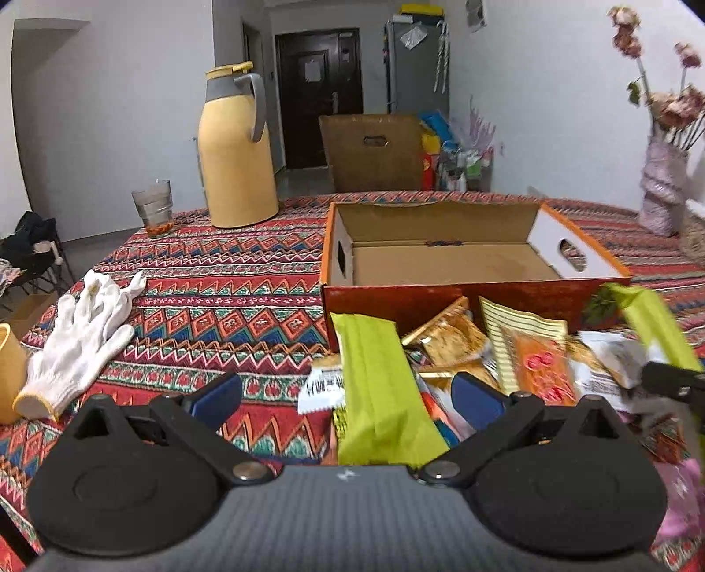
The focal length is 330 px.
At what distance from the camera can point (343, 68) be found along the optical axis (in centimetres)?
390.4

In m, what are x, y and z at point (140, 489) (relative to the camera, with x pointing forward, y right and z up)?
(0.044, -0.039, -0.037)

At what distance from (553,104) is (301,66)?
3991mm

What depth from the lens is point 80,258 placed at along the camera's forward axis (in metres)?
2.56

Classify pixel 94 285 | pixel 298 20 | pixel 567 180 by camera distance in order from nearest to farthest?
1. pixel 94 285
2. pixel 567 180
3. pixel 298 20

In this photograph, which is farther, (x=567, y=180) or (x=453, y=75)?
(x=453, y=75)

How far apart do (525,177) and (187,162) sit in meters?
2.62

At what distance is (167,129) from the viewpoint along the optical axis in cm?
231.6

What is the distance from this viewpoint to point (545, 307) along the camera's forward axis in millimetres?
269

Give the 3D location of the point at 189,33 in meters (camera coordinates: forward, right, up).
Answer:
(1.848, -1.318, 2.170)

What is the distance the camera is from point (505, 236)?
472 millimetres

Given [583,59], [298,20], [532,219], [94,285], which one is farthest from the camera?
[298,20]

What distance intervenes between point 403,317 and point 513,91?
1.88 metres

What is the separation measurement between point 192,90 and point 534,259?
285.7 cm

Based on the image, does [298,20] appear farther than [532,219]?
Yes

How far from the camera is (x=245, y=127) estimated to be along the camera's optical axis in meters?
0.51

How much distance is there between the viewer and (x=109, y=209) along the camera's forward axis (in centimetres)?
268.2

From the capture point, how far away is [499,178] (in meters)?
1.83

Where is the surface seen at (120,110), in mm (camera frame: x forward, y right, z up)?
(2138, -2098, 1694)

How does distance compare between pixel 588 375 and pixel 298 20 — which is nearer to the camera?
pixel 588 375

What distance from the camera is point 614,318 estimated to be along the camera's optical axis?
0.922 feet

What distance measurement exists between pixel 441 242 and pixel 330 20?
4777 millimetres

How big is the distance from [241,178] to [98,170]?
3.15 metres
